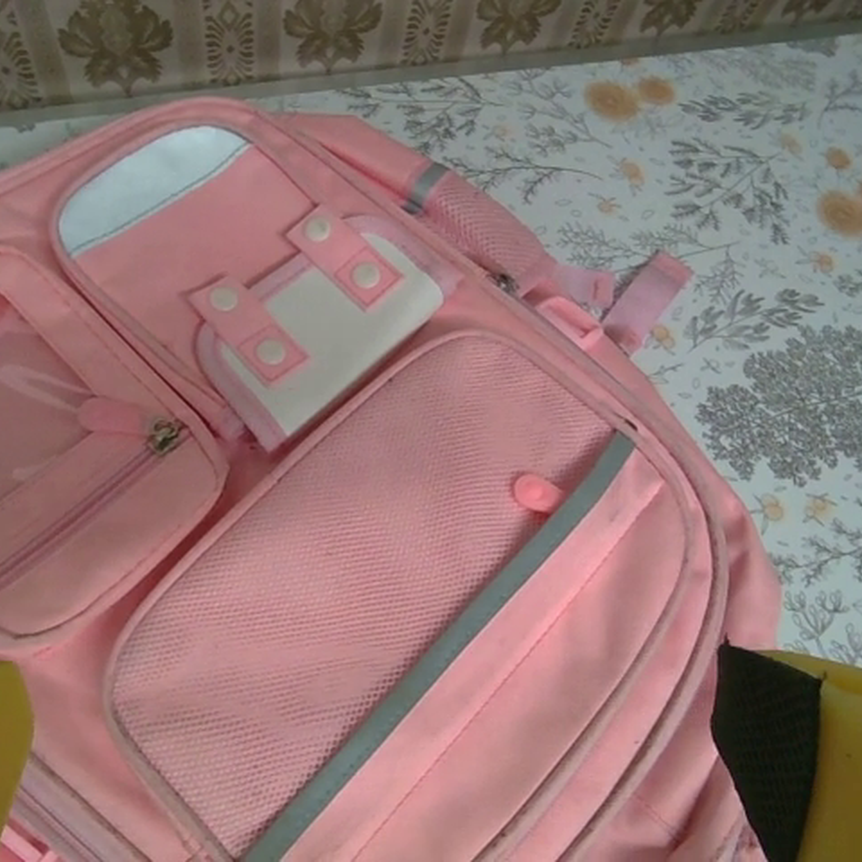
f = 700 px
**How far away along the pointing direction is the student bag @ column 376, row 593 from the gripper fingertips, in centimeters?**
14.8

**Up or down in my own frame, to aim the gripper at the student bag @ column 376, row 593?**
down

